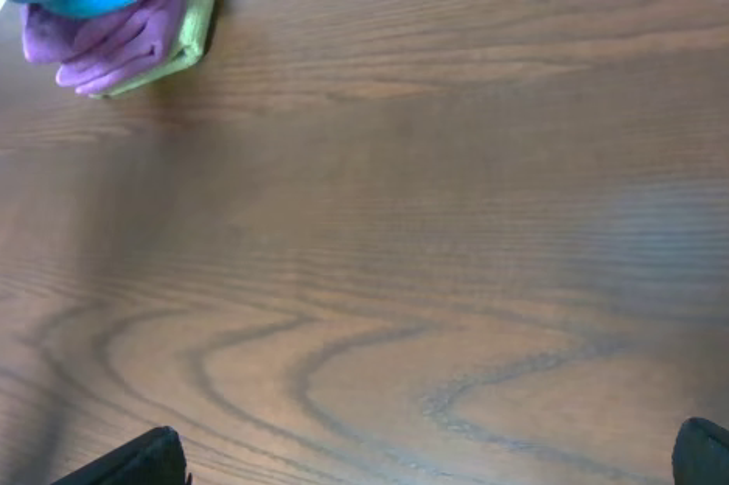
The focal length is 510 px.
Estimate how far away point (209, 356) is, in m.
0.358
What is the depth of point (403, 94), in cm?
37.8
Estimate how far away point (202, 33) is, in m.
0.515
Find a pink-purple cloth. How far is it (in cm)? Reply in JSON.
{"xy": [114, 45], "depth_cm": 50.3}
